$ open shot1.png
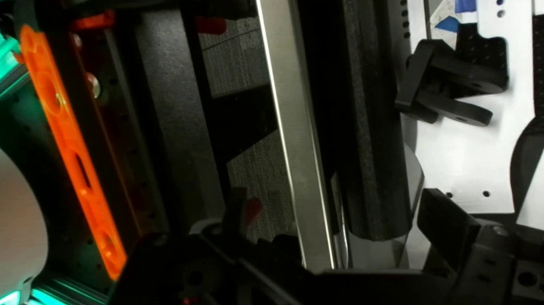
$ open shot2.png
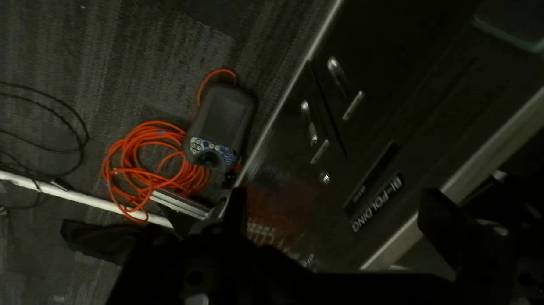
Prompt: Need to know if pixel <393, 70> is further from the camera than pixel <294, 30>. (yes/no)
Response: no

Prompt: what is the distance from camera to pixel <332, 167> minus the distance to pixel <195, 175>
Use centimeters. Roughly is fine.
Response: -65 centimeters

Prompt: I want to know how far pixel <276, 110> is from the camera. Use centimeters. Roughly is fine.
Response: 85 centimeters

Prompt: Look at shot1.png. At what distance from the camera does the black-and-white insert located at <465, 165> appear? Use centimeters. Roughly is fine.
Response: 18 centimeters

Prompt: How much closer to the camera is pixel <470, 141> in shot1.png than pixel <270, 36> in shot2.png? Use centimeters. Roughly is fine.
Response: 70 centimeters

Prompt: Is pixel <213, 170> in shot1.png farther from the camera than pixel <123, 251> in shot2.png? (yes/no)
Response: no

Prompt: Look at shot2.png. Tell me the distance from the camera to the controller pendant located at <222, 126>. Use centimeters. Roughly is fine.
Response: 97 centimeters

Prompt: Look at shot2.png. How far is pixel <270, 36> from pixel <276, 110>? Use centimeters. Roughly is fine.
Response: 21 centimeters

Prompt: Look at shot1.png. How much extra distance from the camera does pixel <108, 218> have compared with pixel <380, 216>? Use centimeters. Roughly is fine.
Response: 3 centimeters

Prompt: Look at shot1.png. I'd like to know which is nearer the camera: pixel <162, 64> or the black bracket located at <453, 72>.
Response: the black bracket located at <453, 72>

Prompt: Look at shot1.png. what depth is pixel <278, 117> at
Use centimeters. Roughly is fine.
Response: 15 centimeters

